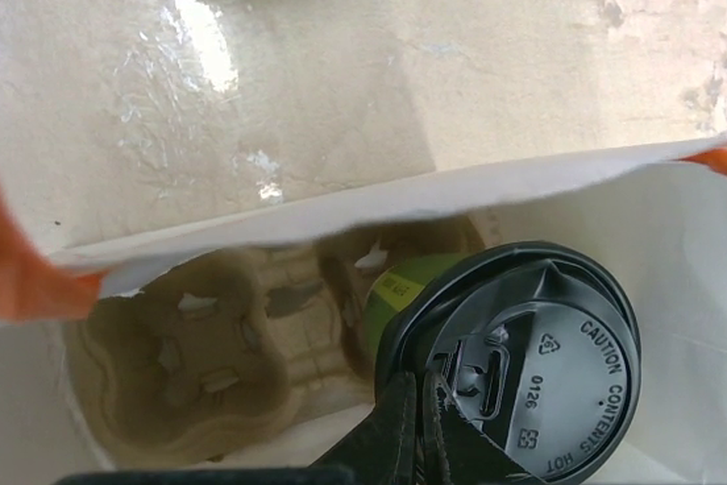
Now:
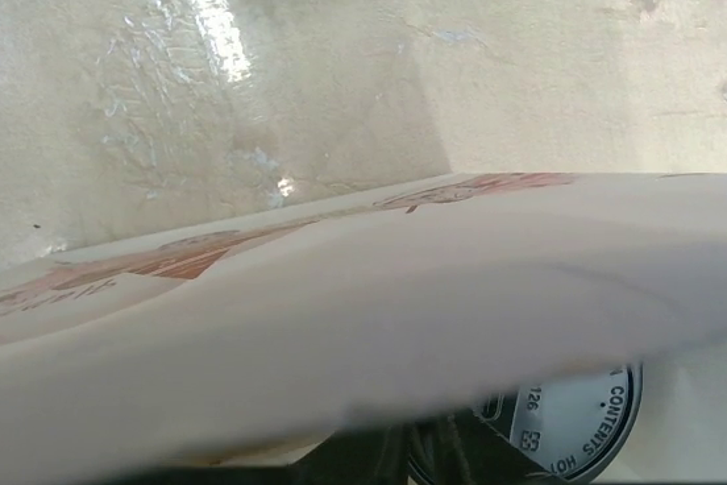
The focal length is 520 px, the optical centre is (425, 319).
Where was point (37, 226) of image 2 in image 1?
[58, 222]
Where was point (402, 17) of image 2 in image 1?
[391, 32]
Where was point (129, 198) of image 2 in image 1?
[142, 197]
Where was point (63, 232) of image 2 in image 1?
[82, 228]
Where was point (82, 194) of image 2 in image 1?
[99, 193]
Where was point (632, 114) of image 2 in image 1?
[603, 119]
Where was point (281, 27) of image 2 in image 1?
[281, 40]
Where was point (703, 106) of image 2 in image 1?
[668, 112]
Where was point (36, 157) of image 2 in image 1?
[57, 159]
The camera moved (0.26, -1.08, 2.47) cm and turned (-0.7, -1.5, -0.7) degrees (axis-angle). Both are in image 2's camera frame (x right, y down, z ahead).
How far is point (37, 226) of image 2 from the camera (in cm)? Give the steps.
In image 1: (58, 222)
Lens distortion: small
With the camera's turn undone = (58, 222) rotated by (0.7, 1.5, 0.7) degrees = (78, 213)
Shift in x = 78 − 37 = 41 px
Pixels from centre = 78 − 425 = -347 px
Depth = (focal length × move right − pixels from centre × move ahead) ÷ shift = (520 × 0.26 − (-347) × 2.47) ÷ 41 = (135.2 − (-857.09)) ÷ 41 = 992.29 ÷ 41 = 24.2 cm
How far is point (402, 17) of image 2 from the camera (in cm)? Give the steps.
In image 1: (391, 32)
Lens distortion: small
With the camera's turn undone = (391, 32) rotated by (0.7, 1.5, 0.7) degrees = (408, 24)
Shift in y = 24 − 17 = 7 px, too small to triangulate
Depth by eye ≈ 26.8 cm
